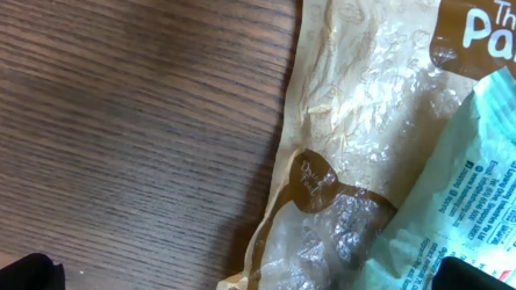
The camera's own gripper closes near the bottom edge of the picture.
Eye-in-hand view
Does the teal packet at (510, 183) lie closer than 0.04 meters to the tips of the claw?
No
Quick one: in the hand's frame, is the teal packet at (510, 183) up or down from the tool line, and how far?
Up: 0.023 meters
